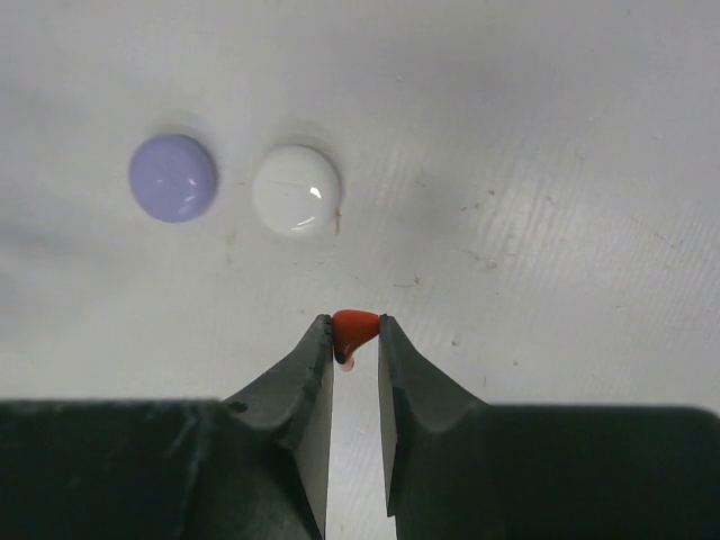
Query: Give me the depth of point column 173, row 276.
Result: Roughly 0.279m.
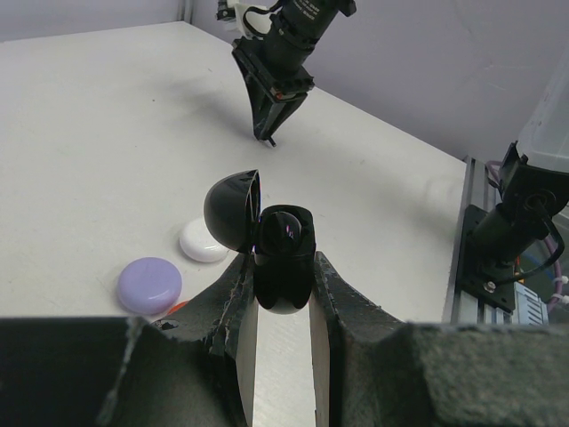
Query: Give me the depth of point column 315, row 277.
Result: Roughly 0.112m.
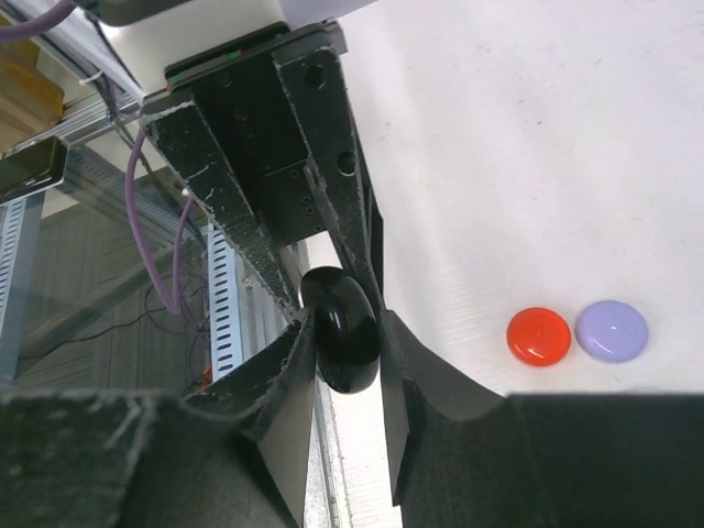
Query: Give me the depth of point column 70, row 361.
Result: Roughly 0.582m.
